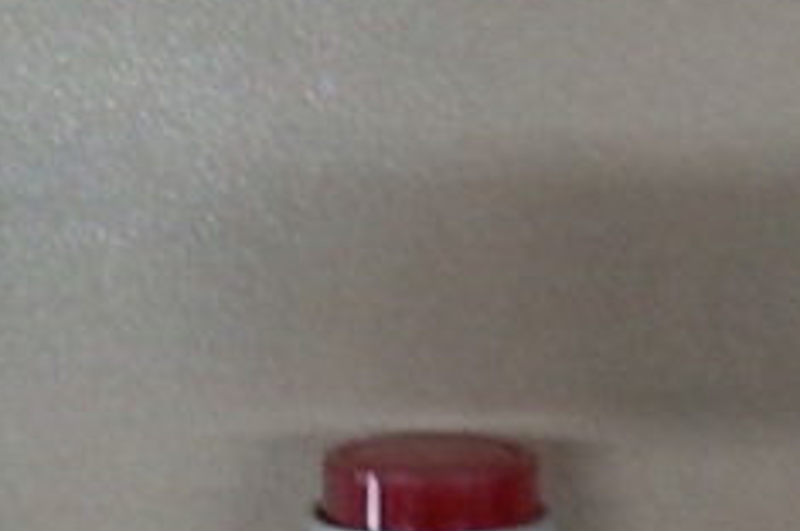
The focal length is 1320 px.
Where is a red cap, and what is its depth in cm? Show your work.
Position in the image: (386, 481)
Edges: (325, 485), (536, 485)
Apparent size = 536 - 325 = 211 px
True size ~ 2.2 cm
Distance = focal length * true size / apparent size = 1320 * 2.2 / 211 = 13.8 cm
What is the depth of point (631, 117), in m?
0.15
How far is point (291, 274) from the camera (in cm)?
15.1
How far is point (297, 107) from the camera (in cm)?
14.8
